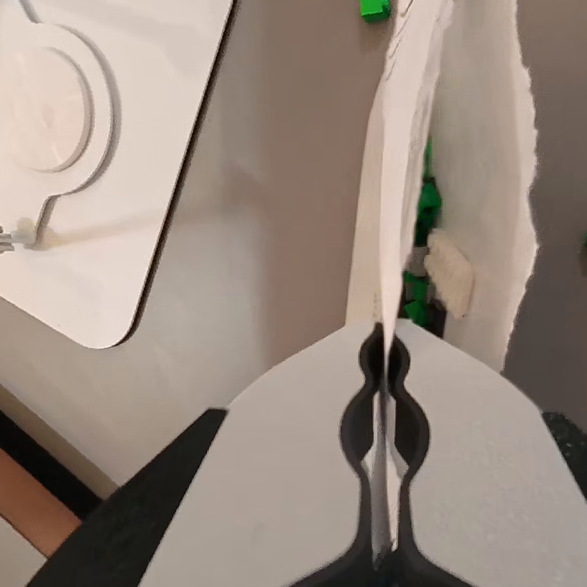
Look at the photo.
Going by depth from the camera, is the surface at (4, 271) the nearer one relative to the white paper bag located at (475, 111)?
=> no
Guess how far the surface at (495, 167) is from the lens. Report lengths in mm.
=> roughly 114 millimetres
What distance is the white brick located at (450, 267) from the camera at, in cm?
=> roughly 13.7 centimetres
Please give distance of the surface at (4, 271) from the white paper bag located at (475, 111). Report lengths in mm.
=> roughly 321 millimetres
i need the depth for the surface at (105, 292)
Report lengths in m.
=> roughly 0.329 metres
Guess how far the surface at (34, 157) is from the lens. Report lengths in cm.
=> roughly 33.1 centimetres
